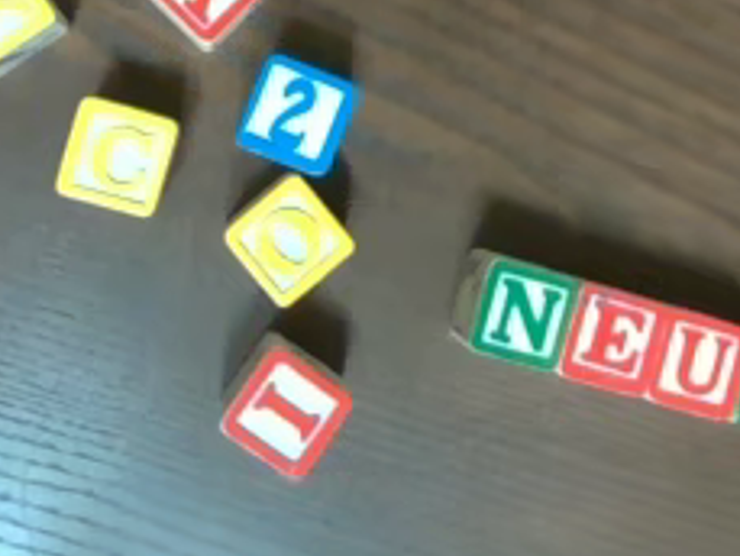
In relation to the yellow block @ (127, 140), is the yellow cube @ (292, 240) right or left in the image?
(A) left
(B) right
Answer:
(B) right
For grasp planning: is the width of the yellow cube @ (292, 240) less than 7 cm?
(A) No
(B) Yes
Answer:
(B) Yes
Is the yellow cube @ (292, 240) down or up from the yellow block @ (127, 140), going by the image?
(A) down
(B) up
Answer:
(A) down
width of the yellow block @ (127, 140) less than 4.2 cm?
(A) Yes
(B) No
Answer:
(A) Yes
